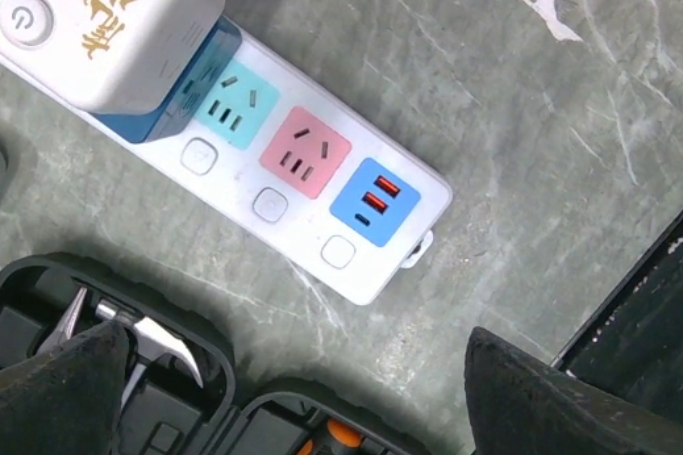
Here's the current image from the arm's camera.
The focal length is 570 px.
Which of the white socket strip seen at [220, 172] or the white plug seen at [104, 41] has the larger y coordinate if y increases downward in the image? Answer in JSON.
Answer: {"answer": "the white socket strip"}
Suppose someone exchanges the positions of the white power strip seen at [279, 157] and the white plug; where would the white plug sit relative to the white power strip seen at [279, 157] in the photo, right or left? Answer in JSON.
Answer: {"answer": "right"}
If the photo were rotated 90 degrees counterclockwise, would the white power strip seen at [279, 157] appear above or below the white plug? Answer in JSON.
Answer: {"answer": "above"}
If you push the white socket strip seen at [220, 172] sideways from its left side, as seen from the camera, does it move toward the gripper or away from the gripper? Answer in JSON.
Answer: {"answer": "toward the gripper"}
